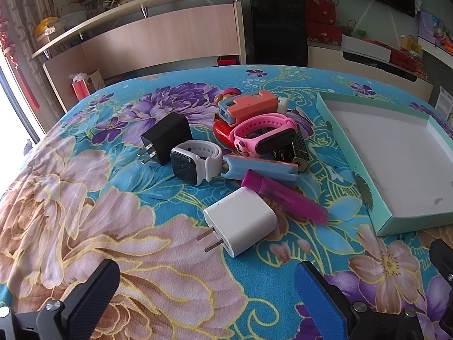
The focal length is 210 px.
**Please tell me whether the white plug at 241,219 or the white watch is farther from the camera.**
The white watch.

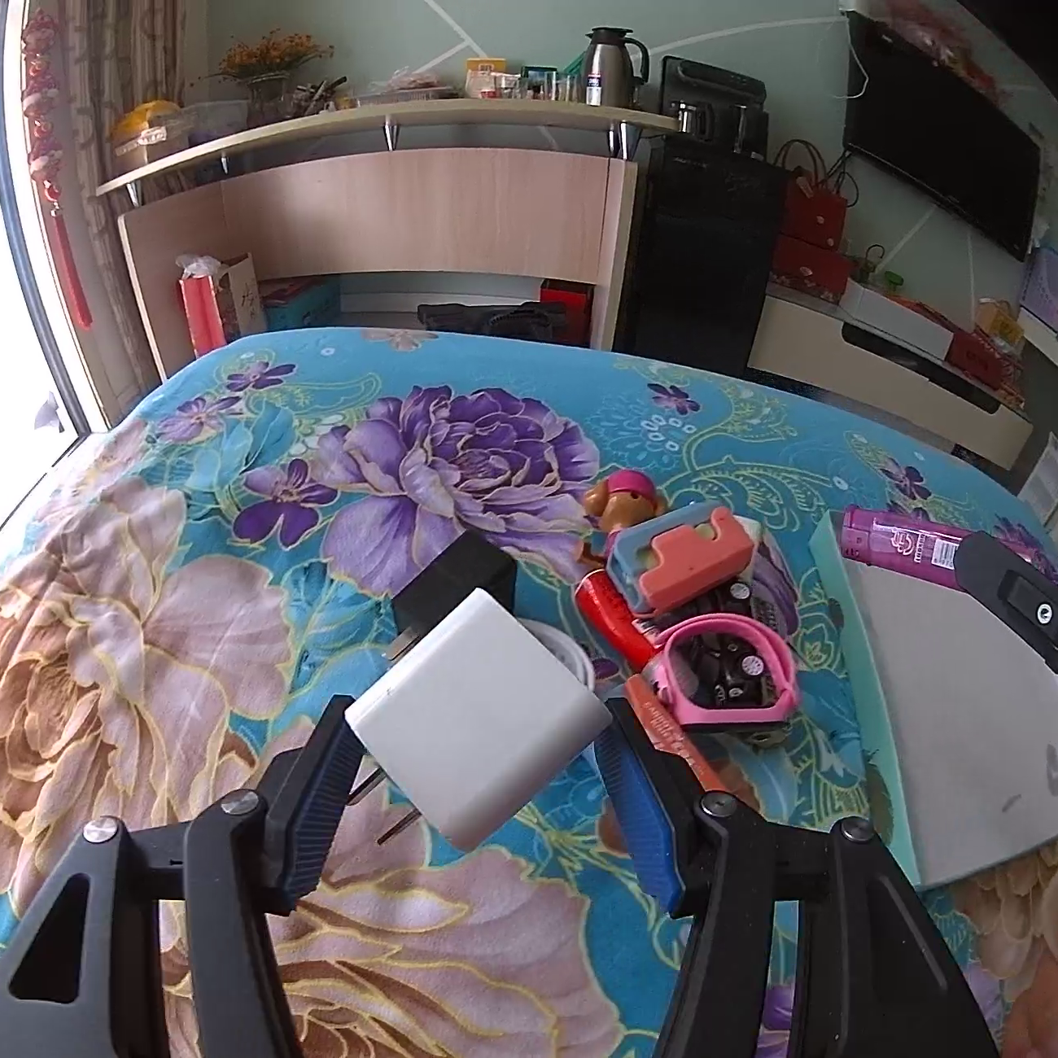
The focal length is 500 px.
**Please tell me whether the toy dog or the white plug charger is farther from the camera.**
The toy dog.

